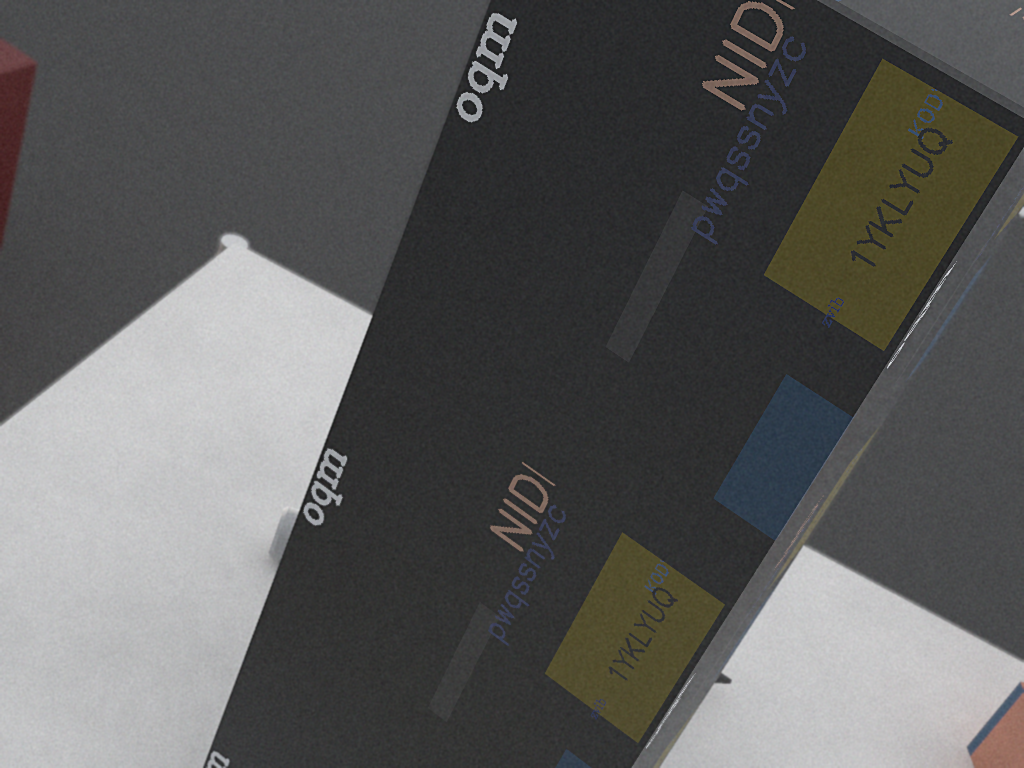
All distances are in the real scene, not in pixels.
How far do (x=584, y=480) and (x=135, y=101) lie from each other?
3339mm

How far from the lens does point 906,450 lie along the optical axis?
11.097 ft

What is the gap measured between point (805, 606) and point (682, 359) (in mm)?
256

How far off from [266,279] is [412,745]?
9.60 inches

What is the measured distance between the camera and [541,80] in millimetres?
194

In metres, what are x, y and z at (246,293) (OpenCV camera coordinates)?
(-0.081, -0.028, 0.459)

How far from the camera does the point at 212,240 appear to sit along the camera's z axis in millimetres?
3054

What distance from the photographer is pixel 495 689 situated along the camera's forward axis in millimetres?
237

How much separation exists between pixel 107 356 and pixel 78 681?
4.52 inches

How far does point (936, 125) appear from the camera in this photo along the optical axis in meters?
0.170

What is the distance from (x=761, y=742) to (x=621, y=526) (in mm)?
193

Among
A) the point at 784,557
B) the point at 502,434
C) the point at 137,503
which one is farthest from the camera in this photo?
the point at 137,503

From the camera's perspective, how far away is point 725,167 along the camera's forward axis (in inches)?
7.29

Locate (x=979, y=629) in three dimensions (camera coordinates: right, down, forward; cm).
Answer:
(91.8, 48.2, 294.7)

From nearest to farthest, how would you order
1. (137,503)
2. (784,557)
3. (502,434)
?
(502,434) → (784,557) → (137,503)

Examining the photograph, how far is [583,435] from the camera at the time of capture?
0.211m

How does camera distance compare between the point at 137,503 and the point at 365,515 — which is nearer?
the point at 365,515

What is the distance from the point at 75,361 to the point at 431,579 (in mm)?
2495

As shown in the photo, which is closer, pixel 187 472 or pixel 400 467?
pixel 400 467

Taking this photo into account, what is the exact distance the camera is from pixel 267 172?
3338mm

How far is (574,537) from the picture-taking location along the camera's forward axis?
21.8 centimetres

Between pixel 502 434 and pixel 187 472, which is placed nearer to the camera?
pixel 502 434

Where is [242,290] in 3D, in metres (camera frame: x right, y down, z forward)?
(-0.082, -0.029, 0.459)
